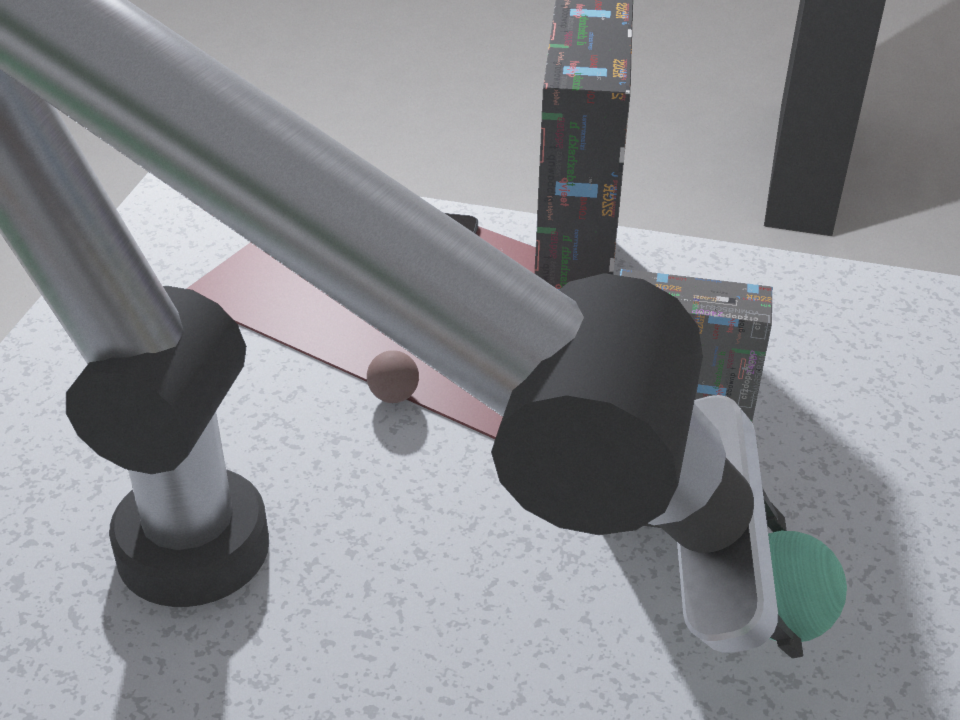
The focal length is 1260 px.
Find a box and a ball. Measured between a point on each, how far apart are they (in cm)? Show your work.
Box: pixel (583, 139), depth: about 88.1 cm
Ball: pixel (392, 376), depth: about 93.0 cm
Gap in the image plane: about 21.6 cm
Depth gap = 93.0 - 88.1 = 4.9 cm
Distance = sqrt(gap in the image plane^2 + depth gap^2) = sqrt(21.6^2 + 4.9^2) = 22.1 cm
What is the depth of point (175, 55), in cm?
54.7
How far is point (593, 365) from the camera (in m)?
0.501
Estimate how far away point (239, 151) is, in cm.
53.3
